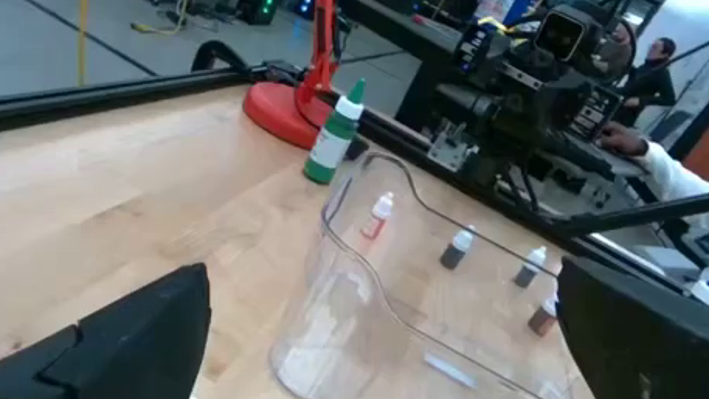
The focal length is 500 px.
How far would my fingertips travel in a straight line to get to the tray at (453,320)? I estimate 34.0cm.
